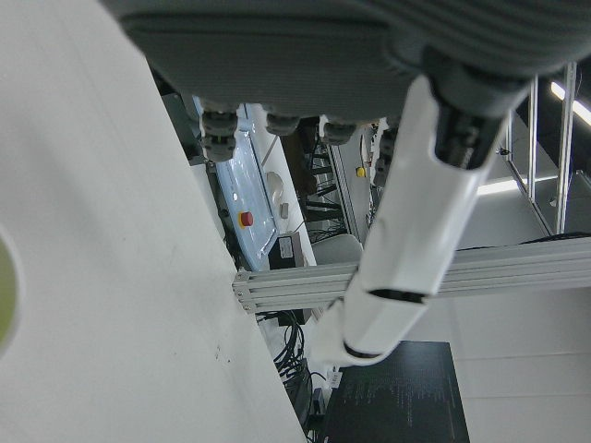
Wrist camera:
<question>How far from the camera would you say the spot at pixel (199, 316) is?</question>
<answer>approx. 0.573 metres</answer>
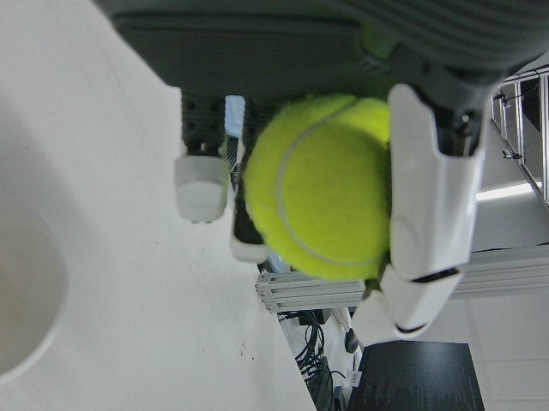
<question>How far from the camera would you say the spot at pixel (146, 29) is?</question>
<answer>approx. 0.084 metres</answer>
